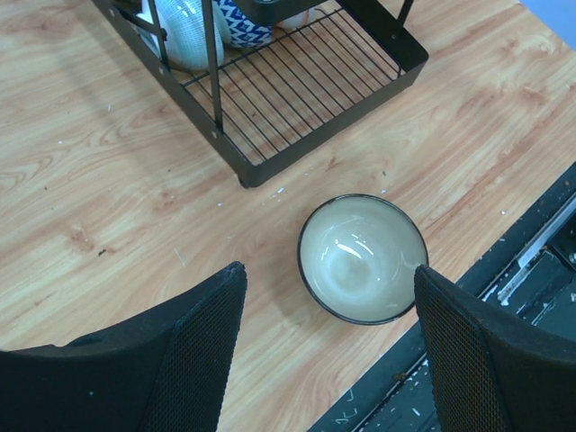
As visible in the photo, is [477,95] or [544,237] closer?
[544,237]

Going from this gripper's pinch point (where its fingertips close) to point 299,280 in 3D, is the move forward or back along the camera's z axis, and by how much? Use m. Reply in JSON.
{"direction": "forward", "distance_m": 0.270}

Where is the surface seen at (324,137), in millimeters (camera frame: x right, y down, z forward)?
(43, -91, 451)

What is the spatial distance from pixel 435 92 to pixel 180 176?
1.213ft

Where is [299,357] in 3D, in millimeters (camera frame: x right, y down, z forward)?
(12, 142, 387)

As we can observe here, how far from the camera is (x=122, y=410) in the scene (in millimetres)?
65

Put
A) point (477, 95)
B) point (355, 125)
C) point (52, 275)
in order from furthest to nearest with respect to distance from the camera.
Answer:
point (477, 95) > point (355, 125) > point (52, 275)

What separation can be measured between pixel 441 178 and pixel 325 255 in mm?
197

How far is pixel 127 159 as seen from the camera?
0.449 meters

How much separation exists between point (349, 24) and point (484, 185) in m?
0.306

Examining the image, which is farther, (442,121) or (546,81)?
(546,81)

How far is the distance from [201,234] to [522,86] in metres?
0.529

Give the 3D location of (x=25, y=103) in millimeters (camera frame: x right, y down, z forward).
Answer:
(-288, -125, 462)

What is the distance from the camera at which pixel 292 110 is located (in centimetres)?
50.0

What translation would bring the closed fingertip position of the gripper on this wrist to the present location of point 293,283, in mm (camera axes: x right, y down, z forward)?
(-9, 52, 267)

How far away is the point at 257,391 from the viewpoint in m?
0.372

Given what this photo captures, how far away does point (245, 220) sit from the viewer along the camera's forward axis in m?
0.436

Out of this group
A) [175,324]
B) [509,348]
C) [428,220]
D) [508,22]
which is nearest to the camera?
[509,348]

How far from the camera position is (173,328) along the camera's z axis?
8.5 cm

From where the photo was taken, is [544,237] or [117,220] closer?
[117,220]

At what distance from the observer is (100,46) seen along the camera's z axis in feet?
1.651

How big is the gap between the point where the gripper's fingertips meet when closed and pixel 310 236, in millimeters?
235

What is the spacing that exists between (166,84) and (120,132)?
0.249 ft

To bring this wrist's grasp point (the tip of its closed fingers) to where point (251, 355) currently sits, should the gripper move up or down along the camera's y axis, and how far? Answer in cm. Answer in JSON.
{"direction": "down", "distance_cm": 11.6}

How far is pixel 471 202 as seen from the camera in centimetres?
47.8

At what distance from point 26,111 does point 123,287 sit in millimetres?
232

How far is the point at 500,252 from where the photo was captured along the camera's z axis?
463 mm
